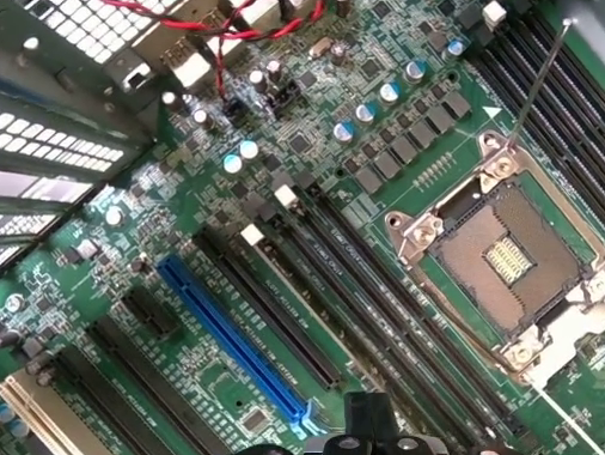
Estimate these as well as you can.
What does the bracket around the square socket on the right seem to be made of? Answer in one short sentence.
It seems to be made of metal.
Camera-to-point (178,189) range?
214 mm
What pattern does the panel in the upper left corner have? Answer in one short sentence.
It has a grid of small holes.
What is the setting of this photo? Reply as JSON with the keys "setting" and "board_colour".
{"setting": "inside an open computer case, looking at its motherboard", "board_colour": "green"}
